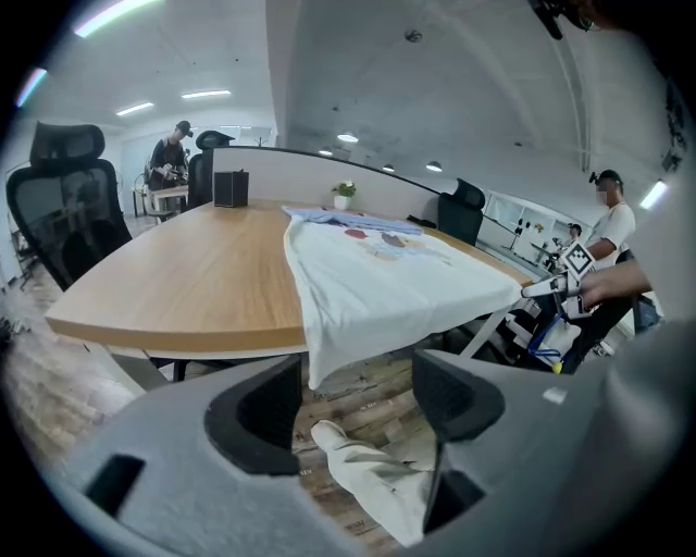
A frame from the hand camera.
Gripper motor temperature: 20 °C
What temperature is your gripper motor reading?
20 °C
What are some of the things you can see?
Table, shirt, potted plant, office chairs, people
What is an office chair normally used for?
It is used for sitting on, usually while working at a desk.
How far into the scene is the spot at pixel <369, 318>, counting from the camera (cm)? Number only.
14.8
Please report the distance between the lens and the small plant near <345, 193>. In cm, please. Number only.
73.5
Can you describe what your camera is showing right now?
A white garment is spread over the edge of a wooden table in a bright office, with chairs and several people around.
